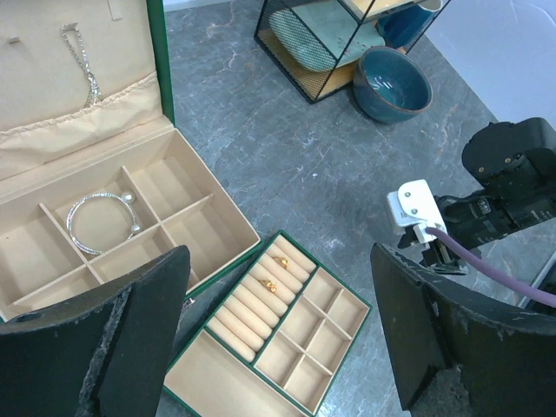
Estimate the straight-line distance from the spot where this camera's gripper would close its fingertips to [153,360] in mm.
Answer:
65

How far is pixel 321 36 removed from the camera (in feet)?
1.64

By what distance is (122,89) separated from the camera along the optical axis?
1.101ft

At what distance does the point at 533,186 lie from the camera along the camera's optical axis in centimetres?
31.0

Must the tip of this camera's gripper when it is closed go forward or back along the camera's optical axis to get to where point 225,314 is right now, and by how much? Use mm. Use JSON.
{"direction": "forward", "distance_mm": 221}

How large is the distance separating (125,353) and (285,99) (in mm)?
512

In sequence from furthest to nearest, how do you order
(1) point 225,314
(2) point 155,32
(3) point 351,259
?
1. (3) point 351,259
2. (1) point 225,314
3. (2) point 155,32

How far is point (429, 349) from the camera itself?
0.09 m

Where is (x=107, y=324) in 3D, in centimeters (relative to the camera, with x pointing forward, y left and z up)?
(8.0, 4.1, -2.7)

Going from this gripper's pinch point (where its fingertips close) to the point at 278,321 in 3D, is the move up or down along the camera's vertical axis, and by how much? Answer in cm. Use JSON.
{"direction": "down", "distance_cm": 10.8}

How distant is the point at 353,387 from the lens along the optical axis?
406 mm

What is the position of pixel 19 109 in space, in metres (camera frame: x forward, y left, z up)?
(0.280, 0.220, 0.084)

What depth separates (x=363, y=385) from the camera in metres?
0.41

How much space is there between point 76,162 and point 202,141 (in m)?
0.17

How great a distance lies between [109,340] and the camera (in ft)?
0.26

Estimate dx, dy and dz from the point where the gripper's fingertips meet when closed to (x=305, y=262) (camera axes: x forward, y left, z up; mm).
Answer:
(277, -29, -48)

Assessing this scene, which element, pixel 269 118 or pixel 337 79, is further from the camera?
pixel 337 79

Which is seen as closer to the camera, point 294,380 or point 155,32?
point 155,32

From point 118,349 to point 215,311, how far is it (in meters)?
0.29

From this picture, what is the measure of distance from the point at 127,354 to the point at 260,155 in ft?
1.37

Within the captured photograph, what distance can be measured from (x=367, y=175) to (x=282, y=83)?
20.5 cm

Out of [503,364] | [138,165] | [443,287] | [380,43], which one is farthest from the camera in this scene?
[380,43]

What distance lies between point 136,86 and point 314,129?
28.6 cm

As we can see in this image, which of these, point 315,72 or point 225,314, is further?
point 315,72

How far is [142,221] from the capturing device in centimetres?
38.7

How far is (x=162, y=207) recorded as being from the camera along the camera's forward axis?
408 millimetres

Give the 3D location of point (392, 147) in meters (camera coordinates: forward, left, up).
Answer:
(0.593, -0.190, 0.109)
